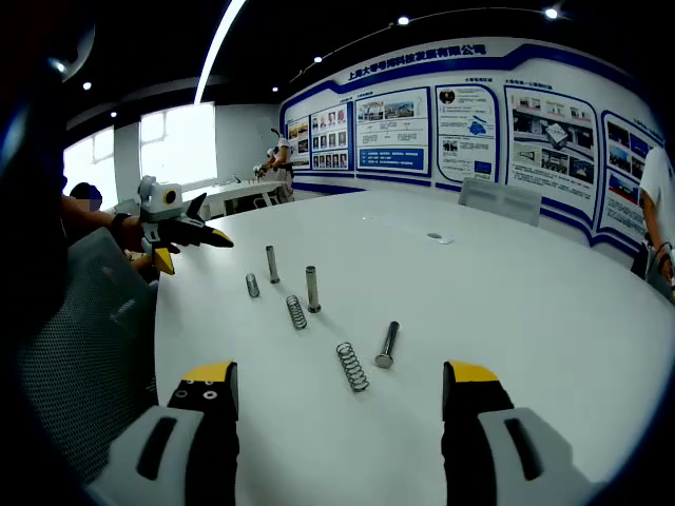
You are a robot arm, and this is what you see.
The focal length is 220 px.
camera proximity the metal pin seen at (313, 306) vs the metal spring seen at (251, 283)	The metal pin
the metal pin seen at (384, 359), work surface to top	0.015 m
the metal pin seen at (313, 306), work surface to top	0.055 m
